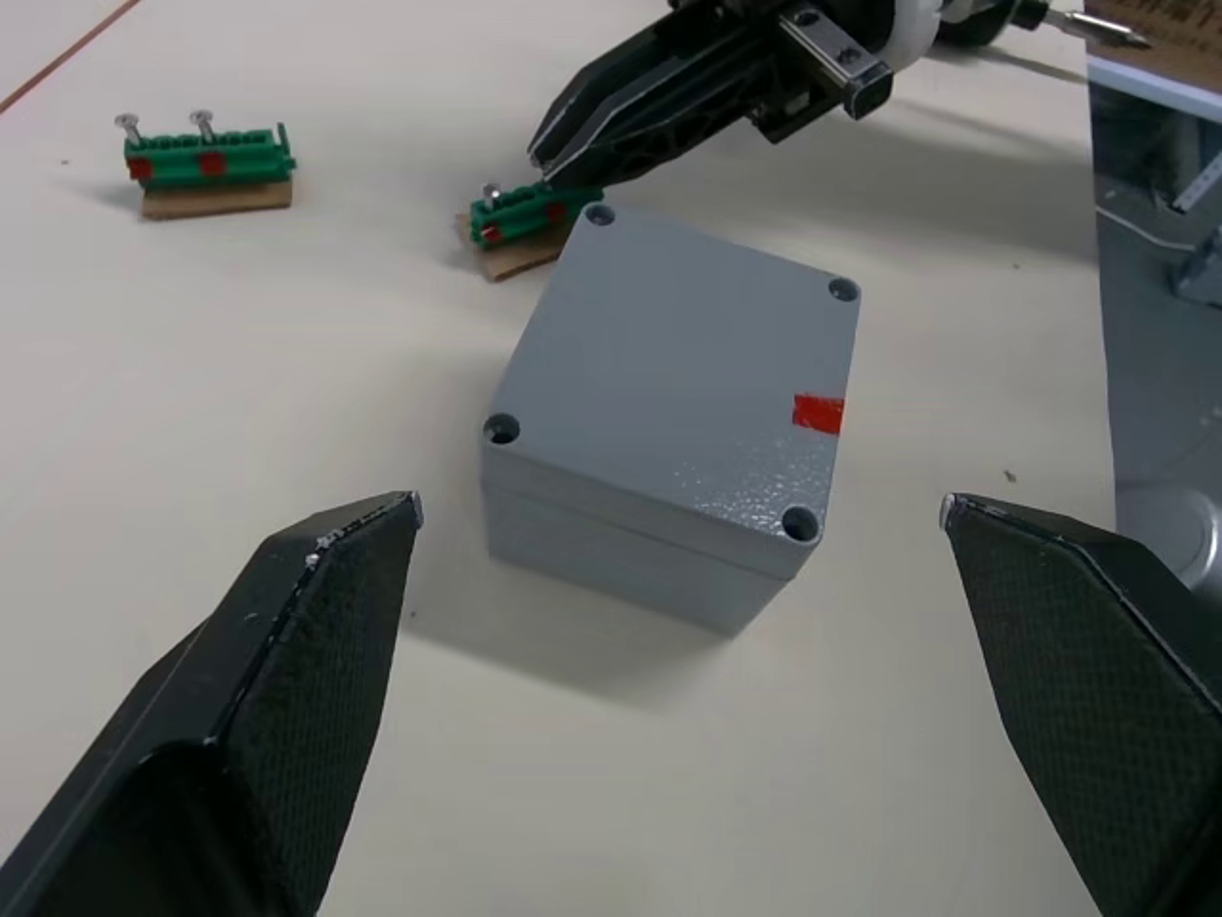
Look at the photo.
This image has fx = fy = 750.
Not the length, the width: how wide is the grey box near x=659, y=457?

7.1 cm

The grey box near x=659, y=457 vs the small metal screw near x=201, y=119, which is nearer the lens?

The grey box

